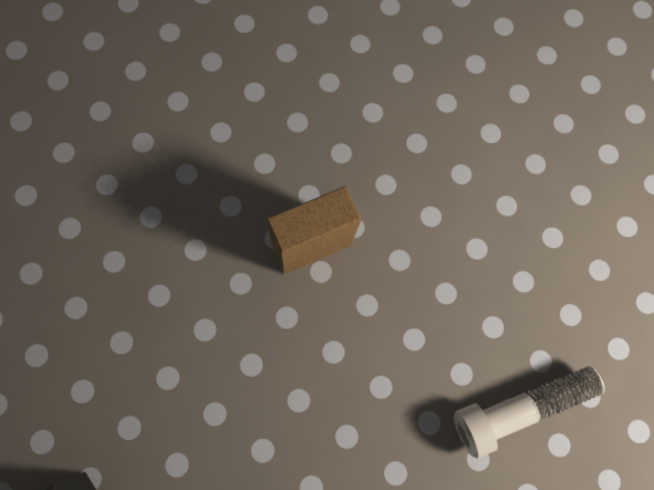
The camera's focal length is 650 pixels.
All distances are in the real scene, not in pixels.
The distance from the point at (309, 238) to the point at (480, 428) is 15.8 cm.
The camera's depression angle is 78 deg.
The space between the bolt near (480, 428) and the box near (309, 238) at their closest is 12.8 cm.
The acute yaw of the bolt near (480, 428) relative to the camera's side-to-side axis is 22 deg.
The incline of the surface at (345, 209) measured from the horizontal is 0 deg.
